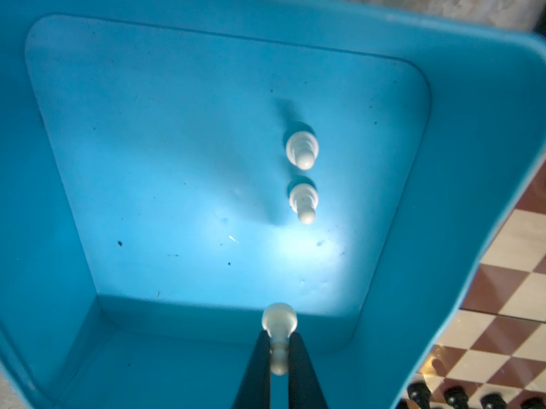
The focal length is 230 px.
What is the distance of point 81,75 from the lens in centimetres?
10.6

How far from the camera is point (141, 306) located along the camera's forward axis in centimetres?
16.4

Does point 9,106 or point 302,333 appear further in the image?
point 302,333

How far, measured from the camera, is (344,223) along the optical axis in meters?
0.131

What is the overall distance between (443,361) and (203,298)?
173 millimetres

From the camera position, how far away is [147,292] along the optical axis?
6.23 inches

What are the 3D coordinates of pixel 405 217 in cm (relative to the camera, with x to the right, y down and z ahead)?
(6.8, 0.6, 11.7)

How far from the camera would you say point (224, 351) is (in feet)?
0.558

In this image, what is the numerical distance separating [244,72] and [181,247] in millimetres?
99

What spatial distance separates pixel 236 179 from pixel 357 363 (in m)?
0.139

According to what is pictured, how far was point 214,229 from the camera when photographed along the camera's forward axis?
137 millimetres

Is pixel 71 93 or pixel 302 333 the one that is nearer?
pixel 71 93

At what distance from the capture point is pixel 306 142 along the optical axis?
106 mm

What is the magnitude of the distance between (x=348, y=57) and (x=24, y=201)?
158mm

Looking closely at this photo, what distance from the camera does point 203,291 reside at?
15.6cm

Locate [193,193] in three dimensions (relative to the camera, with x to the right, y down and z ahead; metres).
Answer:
(-0.044, -0.005, 0.128)

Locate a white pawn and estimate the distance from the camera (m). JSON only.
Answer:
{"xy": [279, 320], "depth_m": 0.098}

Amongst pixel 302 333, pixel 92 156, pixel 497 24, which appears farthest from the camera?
pixel 302 333
